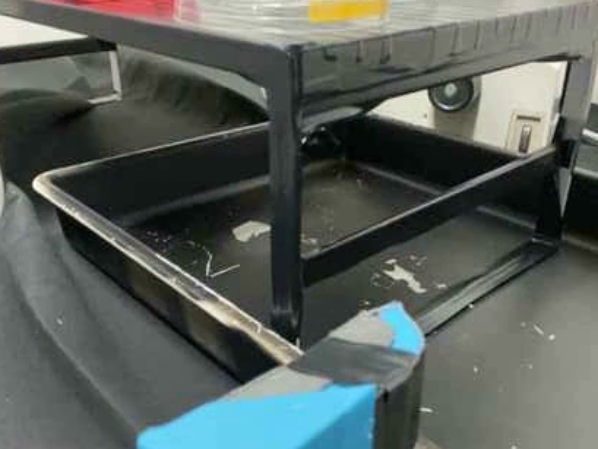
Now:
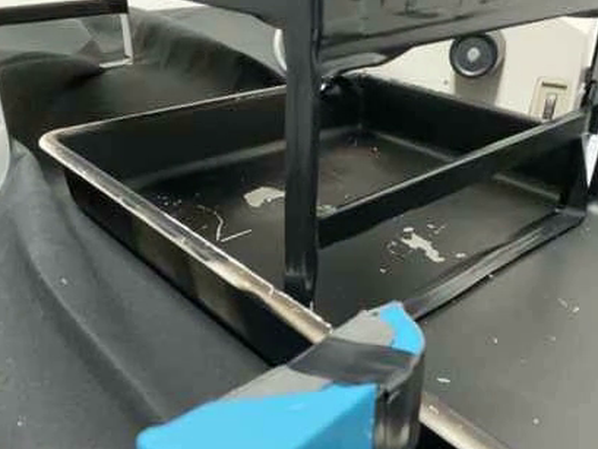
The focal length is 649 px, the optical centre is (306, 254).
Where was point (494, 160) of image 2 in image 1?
[474, 194]
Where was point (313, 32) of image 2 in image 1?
[294, 92]
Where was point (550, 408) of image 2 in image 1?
[527, 435]
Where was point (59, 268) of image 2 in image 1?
[54, 309]
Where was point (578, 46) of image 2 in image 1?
[549, 79]
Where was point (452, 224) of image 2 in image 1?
[433, 255]
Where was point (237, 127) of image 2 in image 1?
[224, 164]
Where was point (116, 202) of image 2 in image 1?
[108, 243]
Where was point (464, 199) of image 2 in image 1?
[444, 230]
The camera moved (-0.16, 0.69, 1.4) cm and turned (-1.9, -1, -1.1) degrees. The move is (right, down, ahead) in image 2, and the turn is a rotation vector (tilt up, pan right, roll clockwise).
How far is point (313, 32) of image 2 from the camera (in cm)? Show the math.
Same point in image 1: (294, 92)
Lens distortion: small
Corrected for the turn = (294, 92) rotated by (1.9, 1, 1.1) degrees = (309, 69)
Disparity in y = 69 - 32 = 37 px
Pixels from centre = 69 - 254 = -185 px
Depth = (focal length * move down - pixels from centre * move ahead) / disparity = (649 * 0.69 - (-185) * 1.4) / 37 = (447.81 - (-259)) / 37 = 706.81 / 37 = 19.1 cm
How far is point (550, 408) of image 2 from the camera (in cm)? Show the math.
Same point in image 1: (527, 435)
Lens distortion: small
Corrected for the turn = (527, 435) rotated by (1.9, 1, 1.1) degrees = (534, 417)
Disparity in x = 534 - 550 = -16 px
Pixels from centre = 534 - 306 = 228 px
Depth = (focal length * move right - pixels from centre * move ahead) / disparity = (649 * (-0.16) - 228 * 1.4) / (-16) = (-103.84 - 319.2) / (-16) = -423.04 / (-16) = 26.4 cm
